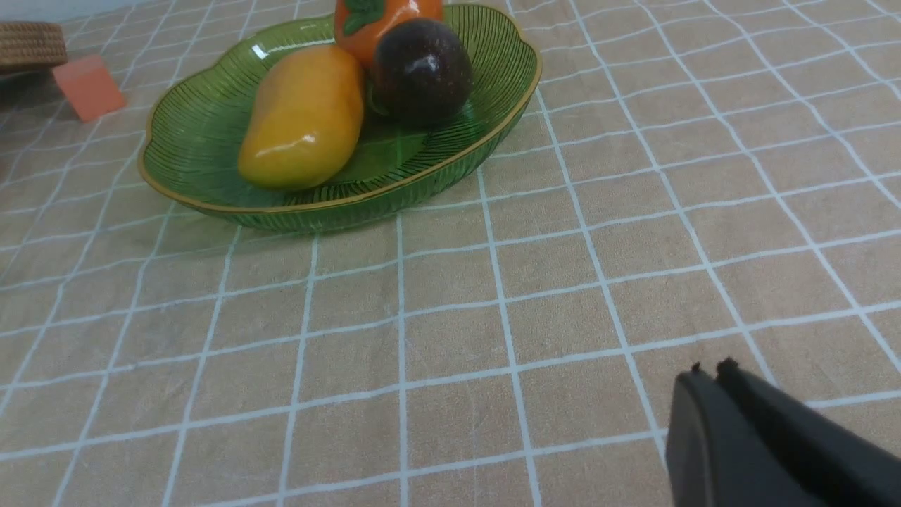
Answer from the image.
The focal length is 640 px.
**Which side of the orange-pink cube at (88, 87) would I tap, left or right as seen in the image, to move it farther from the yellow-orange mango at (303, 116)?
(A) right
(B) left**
(A) right

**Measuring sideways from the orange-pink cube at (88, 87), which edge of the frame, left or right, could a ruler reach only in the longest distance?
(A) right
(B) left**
(A) right

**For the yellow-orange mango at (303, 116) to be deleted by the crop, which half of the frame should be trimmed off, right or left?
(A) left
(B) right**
(A) left

